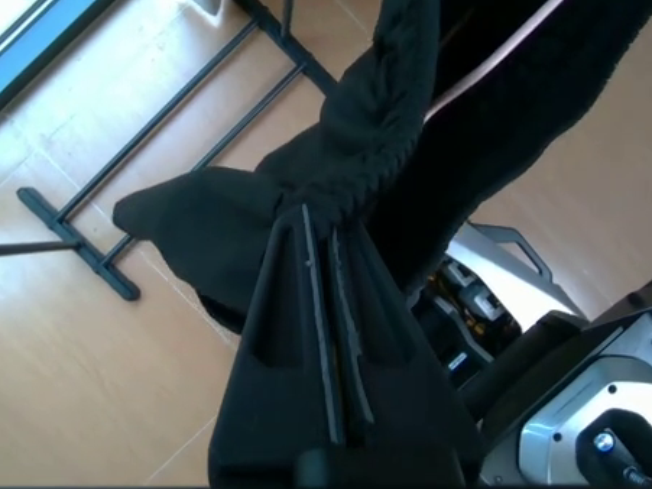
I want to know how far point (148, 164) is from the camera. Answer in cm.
It's roughly 115.9 centimeters from the lens.
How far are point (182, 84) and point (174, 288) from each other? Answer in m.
0.520 meters
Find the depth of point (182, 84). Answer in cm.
116.0 centimeters, roughly.
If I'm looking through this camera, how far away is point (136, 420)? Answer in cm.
Maybe 118.4 centimeters.
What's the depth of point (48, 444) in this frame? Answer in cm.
Depth: 115.8 centimeters.
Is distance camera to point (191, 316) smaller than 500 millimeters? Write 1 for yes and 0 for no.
0
